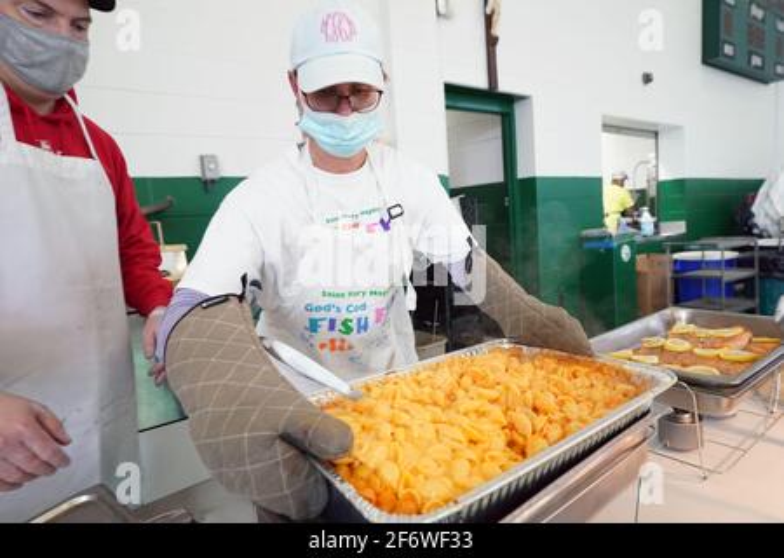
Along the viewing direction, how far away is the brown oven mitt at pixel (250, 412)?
68.9cm
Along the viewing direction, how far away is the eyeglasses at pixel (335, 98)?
105.1cm
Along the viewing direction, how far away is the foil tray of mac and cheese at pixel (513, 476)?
67.7cm
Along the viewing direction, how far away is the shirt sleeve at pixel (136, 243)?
120.4cm
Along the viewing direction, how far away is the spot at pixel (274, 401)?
69.5cm
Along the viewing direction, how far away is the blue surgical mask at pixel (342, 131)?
105.4cm
